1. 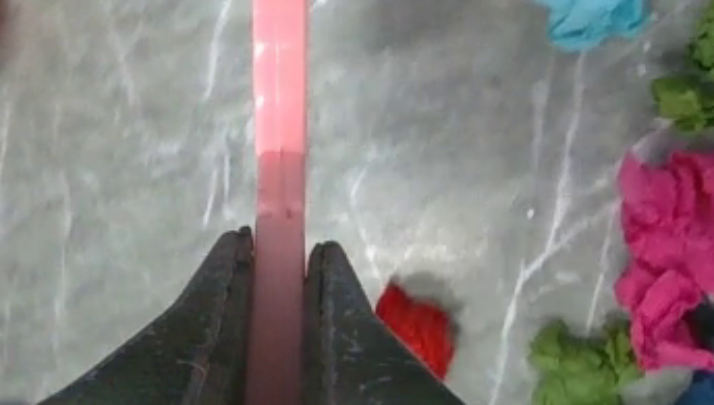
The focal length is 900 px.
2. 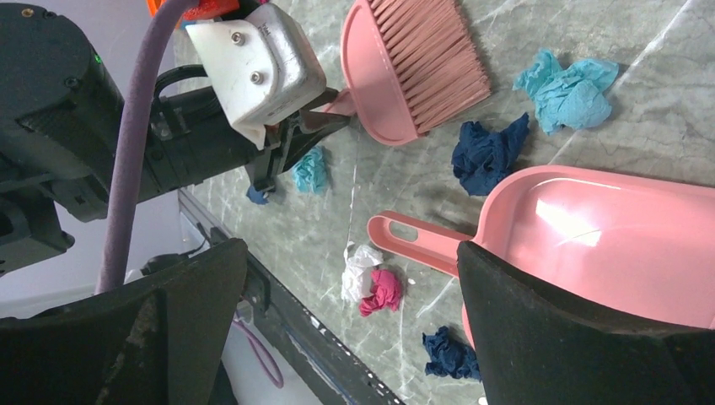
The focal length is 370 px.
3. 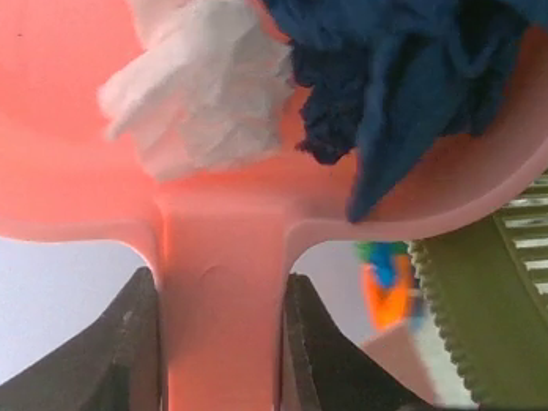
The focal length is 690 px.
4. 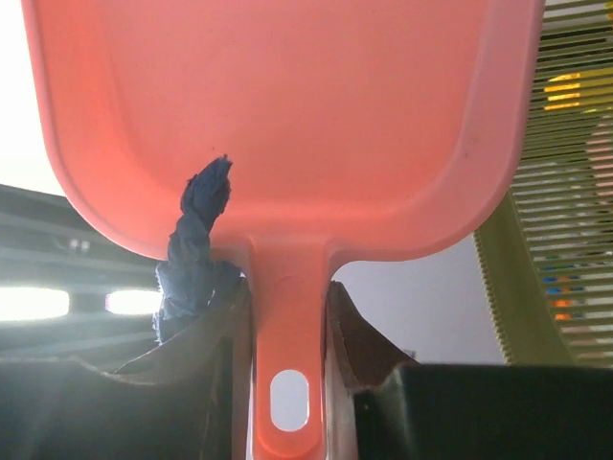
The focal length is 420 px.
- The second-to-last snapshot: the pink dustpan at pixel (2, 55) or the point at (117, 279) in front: pink dustpan at pixel (2, 55)
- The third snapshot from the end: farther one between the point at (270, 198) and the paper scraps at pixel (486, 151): point at (270, 198)
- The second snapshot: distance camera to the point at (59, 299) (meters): 0.698
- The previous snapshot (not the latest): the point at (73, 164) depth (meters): 0.147
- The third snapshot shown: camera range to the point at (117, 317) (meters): 0.109
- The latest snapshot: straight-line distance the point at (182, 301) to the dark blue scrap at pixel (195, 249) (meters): 0.016
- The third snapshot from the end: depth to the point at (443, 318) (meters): 0.296
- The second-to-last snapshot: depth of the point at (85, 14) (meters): 0.146
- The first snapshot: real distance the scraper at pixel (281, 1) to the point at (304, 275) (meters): 0.054
